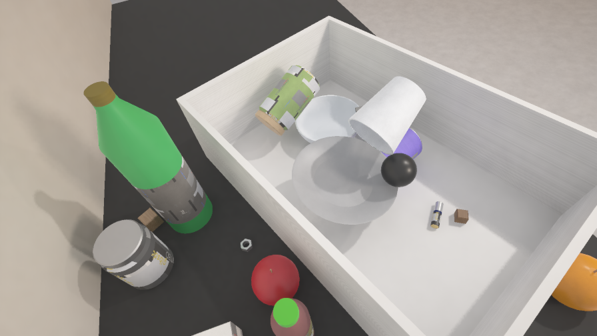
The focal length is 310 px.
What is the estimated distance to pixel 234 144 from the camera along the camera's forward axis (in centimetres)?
72.4

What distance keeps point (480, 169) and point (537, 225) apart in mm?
137

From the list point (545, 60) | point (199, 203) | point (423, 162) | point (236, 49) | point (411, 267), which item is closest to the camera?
point (411, 267)

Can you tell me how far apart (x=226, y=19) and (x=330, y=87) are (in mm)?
570

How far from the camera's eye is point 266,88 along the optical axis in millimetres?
698

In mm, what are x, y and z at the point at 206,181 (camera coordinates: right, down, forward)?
(-200, 28, 669)

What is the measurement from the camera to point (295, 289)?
18.44 inches

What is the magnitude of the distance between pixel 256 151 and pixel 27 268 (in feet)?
1.417

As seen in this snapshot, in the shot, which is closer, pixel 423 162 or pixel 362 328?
pixel 362 328

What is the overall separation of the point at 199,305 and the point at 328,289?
21.5 cm

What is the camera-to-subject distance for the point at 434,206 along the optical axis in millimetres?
563

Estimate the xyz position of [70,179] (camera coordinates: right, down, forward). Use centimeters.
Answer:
(-42.6, 2.1, 57.2)

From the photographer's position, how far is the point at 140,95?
88.5 centimetres

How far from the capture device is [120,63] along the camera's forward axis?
3.293 feet

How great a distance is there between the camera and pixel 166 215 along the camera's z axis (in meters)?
0.540

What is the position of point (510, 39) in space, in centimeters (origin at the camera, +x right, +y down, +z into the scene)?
(147.8, -90.1, 214.1)

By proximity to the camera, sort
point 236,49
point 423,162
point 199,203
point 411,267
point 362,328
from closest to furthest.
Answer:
1. point 362,328
2. point 411,267
3. point 199,203
4. point 423,162
5. point 236,49

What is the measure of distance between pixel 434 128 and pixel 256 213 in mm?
409

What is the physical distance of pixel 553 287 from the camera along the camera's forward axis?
0.319m

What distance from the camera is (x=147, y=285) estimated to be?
518 mm

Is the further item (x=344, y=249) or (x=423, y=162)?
(x=423, y=162)

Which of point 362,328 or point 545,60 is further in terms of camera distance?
point 545,60

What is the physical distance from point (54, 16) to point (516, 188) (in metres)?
1.093
